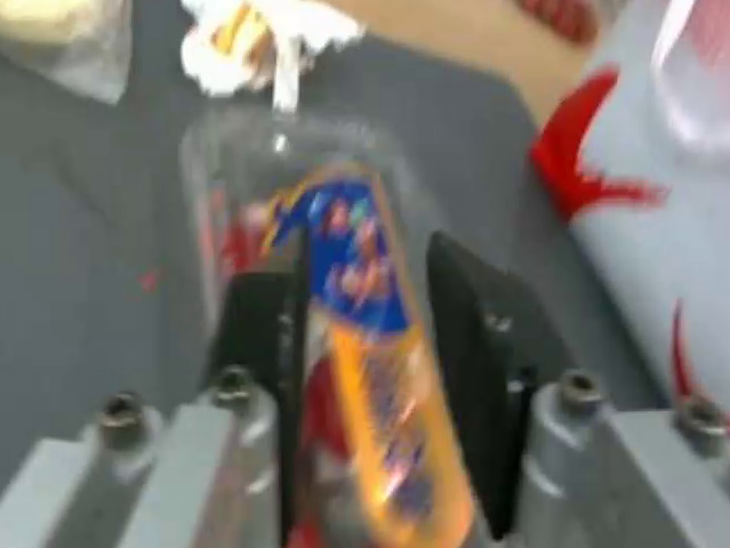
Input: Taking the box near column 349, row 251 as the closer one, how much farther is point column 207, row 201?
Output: 4.0 centimeters
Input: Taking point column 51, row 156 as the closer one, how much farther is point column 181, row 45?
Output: 8.7 centimeters
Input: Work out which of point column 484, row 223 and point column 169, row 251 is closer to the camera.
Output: point column 169, row 251
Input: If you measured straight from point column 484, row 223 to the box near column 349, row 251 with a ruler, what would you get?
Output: 16.6 centimeters
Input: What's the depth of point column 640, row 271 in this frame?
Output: 35.1 centimeters
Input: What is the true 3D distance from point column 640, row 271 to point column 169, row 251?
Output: 27.6 centimeters
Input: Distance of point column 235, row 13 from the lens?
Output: 31.7 centimeters
